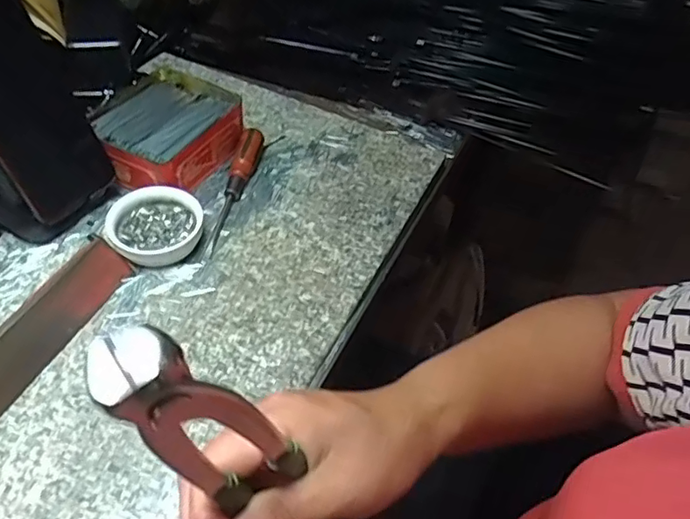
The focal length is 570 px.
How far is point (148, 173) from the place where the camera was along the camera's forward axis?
0.483 m

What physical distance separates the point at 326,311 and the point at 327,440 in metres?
0.193

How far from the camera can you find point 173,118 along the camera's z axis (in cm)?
52.1

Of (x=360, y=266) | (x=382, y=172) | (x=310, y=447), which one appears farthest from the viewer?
(x=382, y=172)

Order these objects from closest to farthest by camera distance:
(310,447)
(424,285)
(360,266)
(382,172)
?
(310,447) → (360,266) → (382,172) → (424,285)

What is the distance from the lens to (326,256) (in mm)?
483

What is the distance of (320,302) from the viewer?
0.449 meters

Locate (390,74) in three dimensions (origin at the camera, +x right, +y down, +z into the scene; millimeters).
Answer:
(53, -218, 678)

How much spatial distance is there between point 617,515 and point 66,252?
0.418m

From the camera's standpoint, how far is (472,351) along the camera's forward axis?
0.353m

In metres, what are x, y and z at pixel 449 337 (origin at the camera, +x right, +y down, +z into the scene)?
(0.187, 0.140, 1.027)

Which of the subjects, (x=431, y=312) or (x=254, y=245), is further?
(x=431, y=312)

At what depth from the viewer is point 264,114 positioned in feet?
2.000

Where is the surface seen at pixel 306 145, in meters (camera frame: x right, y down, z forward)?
(-0.039, -0.116, 0.583)

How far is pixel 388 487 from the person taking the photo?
0.260 m

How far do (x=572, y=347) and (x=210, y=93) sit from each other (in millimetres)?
405

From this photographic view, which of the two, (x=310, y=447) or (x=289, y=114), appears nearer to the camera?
(x=310, y=447)

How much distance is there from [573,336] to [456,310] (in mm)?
631

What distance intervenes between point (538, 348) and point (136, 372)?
0.284 m

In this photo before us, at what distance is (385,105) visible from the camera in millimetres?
675

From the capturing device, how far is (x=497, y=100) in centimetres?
64.6

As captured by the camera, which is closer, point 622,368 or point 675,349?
point 675,349

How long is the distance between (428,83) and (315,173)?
0.694 ft
